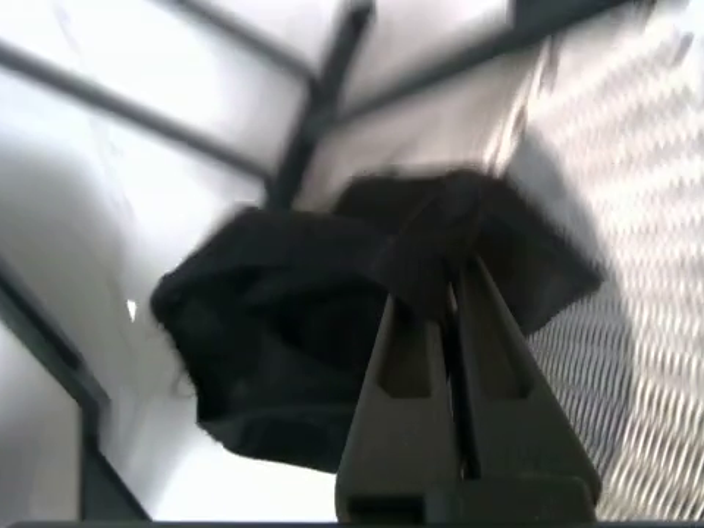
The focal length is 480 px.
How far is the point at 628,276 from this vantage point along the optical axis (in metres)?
0.451

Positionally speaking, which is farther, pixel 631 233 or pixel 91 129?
pixel 91 129

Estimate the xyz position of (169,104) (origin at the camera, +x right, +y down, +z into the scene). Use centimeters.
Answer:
(-21.8, -19.2, 59.1)

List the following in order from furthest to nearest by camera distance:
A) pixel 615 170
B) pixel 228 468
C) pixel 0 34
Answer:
pixel 228 468, pixel 0 34, pixel 615 170

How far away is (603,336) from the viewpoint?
0.502 metres

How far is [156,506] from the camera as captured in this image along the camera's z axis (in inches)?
24.83

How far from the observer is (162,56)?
580 mm

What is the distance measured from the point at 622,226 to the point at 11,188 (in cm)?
64.0

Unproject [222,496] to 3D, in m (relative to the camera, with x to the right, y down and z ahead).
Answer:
(-0.176, 0.318, 0.664)

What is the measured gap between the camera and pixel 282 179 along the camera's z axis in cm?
63.5

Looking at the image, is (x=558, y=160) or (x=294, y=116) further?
(x=294, y=116)

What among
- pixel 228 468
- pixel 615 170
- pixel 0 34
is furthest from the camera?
pixel 228 468

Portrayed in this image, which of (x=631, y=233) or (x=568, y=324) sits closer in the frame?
(x=631, y=233)

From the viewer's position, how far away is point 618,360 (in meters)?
0.486

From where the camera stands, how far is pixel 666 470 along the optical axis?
1.376 feet

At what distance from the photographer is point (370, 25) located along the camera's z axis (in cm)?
65.7

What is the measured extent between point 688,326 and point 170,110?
61.1 cm

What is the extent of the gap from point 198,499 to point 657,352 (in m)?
0.594

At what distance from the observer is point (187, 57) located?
0.589m

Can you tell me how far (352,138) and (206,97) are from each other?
0.187m

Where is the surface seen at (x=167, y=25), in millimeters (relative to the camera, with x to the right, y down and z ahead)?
(-216, -281, 578)

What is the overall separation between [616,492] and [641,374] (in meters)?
0.121

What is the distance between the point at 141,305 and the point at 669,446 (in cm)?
60.2
